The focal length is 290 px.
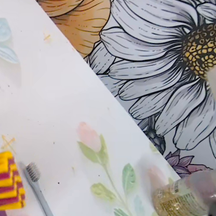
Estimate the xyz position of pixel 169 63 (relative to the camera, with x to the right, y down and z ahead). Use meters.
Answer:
(0.090, -0.066, 0.592)

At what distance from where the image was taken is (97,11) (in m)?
0.603

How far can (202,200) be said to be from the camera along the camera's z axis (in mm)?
444

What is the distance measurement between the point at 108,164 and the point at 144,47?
22.8 cm

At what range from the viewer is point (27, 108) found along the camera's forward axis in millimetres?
398

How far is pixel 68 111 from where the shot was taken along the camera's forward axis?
45.6cm

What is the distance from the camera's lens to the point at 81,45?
25.02 inches

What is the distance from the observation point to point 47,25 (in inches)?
21.36

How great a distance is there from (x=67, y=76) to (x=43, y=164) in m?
0.179

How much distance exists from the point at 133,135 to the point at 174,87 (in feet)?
0.375

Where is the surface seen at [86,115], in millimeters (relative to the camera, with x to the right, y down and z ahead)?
(-33, 10, 481)

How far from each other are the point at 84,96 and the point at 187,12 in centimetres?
19.2

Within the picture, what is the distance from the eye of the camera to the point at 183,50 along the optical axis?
1.897ft

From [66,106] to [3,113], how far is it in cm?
11.8

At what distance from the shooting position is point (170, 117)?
621 mm

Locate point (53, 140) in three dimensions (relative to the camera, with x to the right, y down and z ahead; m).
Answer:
(-0.070, 0.038, 0.400)

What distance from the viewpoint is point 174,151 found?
0.638 m

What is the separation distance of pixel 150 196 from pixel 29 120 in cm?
21.4
